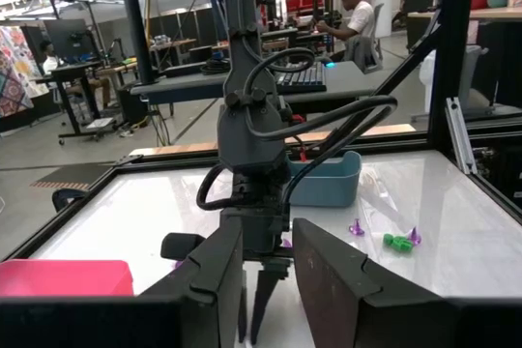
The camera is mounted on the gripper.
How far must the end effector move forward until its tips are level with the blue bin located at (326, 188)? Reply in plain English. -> Projected onto the approach axis, the distance from the fingertips to the blue bin located at (326, 188) comes to 35.1cm.
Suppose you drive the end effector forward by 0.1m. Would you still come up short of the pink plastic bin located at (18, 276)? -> Yes.
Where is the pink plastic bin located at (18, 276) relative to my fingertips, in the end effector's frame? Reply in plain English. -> Using the gripper's own axes, the move from the fingertips to the pink plastic bin located at (18, 276) is 28.7cm left, 19.5cm down and 22.4cm forward.
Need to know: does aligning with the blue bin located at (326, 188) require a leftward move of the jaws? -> No.
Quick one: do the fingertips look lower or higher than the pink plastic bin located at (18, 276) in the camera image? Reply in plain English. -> The fingertips are higher in the camera image.
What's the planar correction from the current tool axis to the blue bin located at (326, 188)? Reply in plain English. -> The alignment correction needed for the blue bin located at (326, 188) in the tool frame is 12.2cm right and 12.6cm down.
